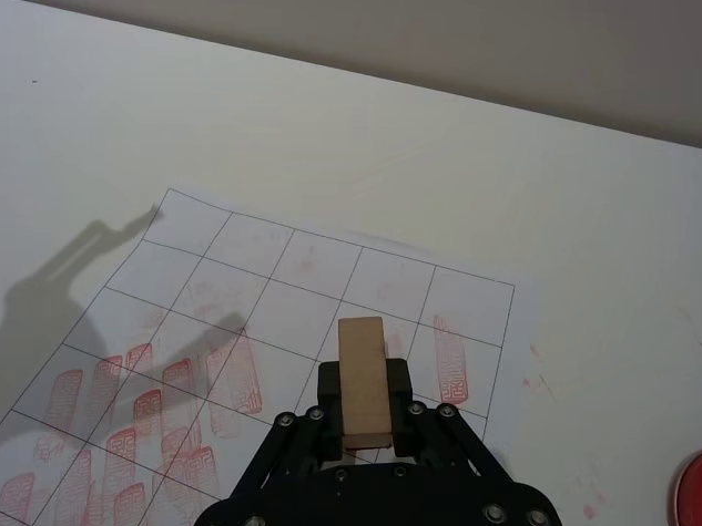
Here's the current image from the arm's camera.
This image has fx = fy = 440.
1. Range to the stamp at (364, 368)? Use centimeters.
I'd say 16.0 cm.
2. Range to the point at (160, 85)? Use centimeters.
I'd say 31.6 cm.
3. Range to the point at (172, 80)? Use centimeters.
I'd say 31.8 cm.
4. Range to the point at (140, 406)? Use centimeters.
I'd say 21.4 cm.
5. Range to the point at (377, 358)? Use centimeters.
I'd say 16.2 cm.
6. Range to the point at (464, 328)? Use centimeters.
I'd say 22.3 cm.
